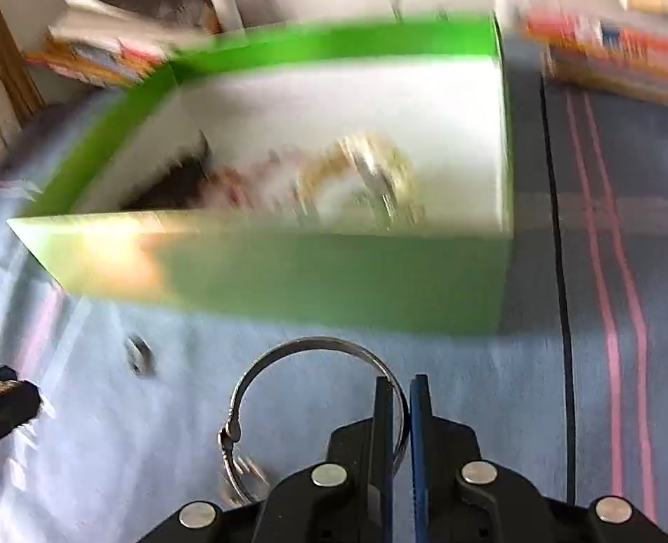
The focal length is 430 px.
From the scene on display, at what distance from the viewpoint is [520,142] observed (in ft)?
0.86

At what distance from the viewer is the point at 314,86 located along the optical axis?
0.32m

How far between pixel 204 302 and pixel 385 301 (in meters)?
0.10

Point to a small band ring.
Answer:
(137, 350)

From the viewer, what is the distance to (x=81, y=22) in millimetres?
399

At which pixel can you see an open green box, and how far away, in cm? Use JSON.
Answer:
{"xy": [305, 280], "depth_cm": 17.8}

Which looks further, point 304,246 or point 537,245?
point 537,245

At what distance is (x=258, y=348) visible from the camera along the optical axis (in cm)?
20.9

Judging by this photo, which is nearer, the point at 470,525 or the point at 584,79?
the point at 470,525

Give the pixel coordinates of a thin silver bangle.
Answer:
[305, 345]

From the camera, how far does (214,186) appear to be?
29.7 centimetres

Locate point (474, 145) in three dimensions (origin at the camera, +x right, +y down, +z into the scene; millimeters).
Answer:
(91, -85, 268)

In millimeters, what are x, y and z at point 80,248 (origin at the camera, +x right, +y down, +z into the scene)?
(-140, -13, 207)

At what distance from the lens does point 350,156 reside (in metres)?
0.24

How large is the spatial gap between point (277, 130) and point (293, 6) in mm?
325

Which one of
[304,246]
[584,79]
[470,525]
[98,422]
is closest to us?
[470,525]

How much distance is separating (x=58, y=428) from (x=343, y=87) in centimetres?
30.9

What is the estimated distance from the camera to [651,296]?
16.7 centimetres

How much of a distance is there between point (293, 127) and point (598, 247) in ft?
0.77

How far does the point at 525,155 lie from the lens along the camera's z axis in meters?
0.26
